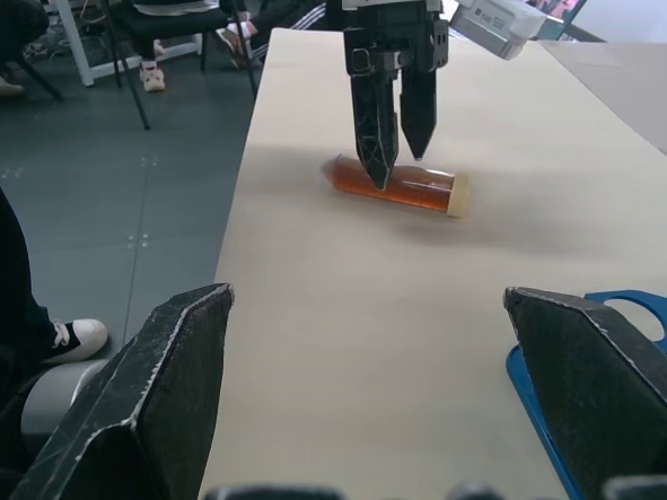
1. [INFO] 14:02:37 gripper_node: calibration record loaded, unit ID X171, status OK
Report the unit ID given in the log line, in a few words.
The unit ID is X171.
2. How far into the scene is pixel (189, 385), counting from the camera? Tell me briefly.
Measured from the camera, pixel (189, 385) is 7.1 cm away.
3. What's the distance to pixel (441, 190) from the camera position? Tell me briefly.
The camera sees pixel (441, 190) at a depth of 30.1 cm.
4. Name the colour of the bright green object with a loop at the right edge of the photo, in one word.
Blue
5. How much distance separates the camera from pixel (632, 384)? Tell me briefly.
Measured from the camera, pixel (632, 384) is 6.2 cm away.
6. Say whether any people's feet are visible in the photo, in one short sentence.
Yes, there are feet in shoes visible on the left side.
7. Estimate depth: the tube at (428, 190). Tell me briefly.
The tube at (428, 190) sits 30.3 cm from the camera.
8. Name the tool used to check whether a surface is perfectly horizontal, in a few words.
A spirit level
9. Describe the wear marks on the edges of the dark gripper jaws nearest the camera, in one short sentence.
The edges of the dark jaws have pale, scuffed lines where the surface looks worn.
